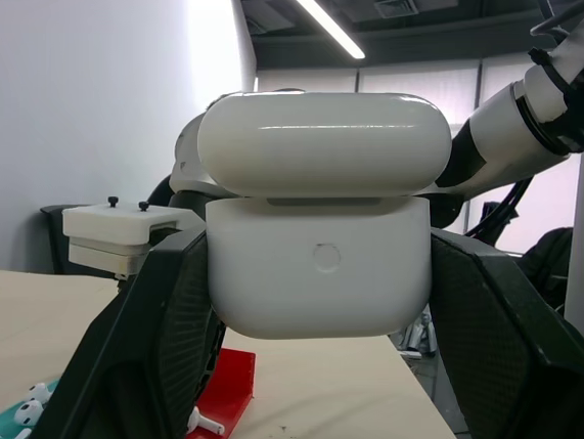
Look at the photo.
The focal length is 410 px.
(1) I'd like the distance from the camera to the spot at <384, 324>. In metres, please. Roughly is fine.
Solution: 0.09
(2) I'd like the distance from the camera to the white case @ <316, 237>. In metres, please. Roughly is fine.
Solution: 0.08
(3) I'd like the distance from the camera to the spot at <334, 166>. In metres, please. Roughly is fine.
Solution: 0.08
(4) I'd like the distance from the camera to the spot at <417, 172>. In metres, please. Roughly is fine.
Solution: 0.08
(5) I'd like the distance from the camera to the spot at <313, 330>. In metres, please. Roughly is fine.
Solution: 0.09
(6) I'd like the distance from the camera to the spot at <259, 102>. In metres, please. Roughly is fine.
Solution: 0.08
